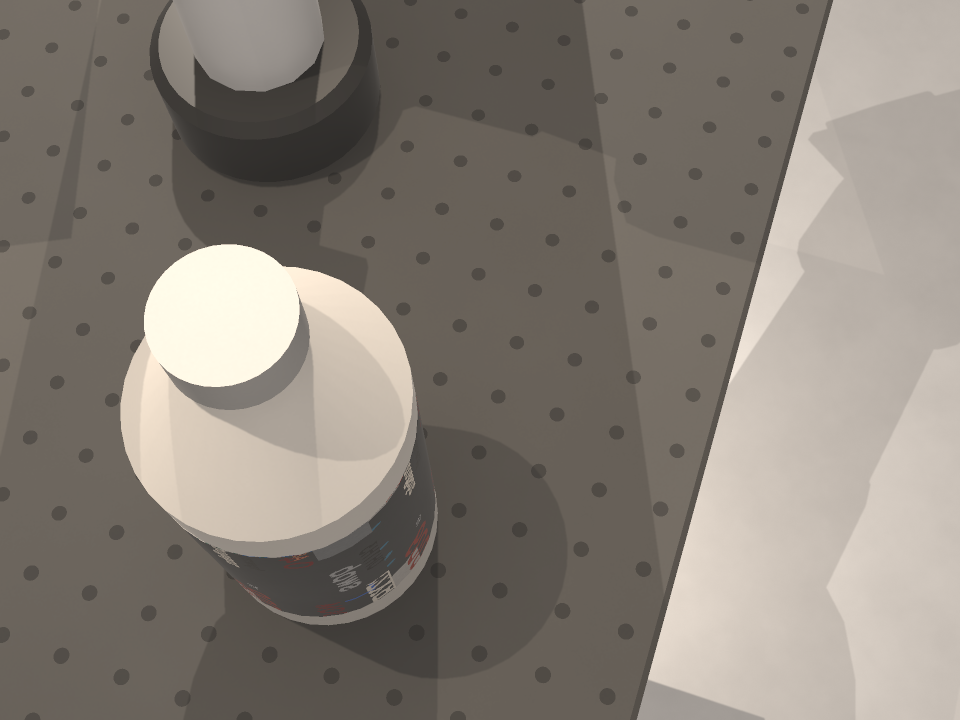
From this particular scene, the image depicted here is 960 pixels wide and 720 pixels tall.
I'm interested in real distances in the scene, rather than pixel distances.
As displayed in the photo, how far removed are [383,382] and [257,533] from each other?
4.3cm

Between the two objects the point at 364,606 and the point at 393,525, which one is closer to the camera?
the point at 393,525

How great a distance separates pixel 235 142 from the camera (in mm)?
395

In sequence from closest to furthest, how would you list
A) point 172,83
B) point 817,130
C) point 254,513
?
point 254,513 → point 172,83 → point 817,130

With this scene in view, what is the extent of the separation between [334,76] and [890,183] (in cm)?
97.7

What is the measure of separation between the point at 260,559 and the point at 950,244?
1.088 meters

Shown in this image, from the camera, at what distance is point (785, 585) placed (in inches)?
43.22

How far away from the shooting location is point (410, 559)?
34.5cm

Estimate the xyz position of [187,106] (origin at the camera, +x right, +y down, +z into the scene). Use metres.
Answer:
(-0.095, -0.082, 0.394)

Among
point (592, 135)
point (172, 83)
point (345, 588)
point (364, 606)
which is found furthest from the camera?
point (592, 135)

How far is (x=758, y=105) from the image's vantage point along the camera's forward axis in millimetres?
430

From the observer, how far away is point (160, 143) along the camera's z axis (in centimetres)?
42.9

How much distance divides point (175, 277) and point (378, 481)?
0.065m

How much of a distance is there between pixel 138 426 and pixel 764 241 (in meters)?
0.230

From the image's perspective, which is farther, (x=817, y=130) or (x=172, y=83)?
(x=817, y=130)

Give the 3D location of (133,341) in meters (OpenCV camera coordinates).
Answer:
(-0.114, -0.006, 0.401)

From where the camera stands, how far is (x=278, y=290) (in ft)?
0.771

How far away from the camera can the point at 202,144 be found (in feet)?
1.331

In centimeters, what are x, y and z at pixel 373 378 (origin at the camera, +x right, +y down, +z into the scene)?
(-2.3, 0.4, 26.6)

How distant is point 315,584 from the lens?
310mm

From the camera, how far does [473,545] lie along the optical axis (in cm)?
37.3

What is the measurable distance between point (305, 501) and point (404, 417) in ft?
0.097

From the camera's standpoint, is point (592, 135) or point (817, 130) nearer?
point (592, 135)
